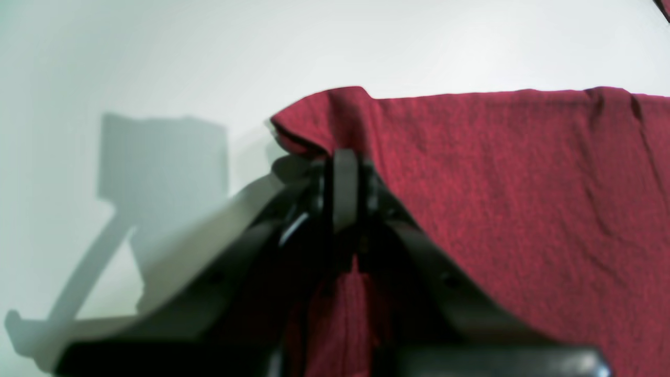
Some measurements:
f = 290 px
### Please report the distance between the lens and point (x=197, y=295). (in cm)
5.8 centimetres

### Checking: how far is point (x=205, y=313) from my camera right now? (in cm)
5.3 centimetres

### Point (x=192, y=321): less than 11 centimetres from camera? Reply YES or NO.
YES

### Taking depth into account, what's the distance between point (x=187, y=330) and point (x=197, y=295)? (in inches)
0.4 inches

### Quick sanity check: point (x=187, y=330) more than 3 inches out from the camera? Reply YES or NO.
NO

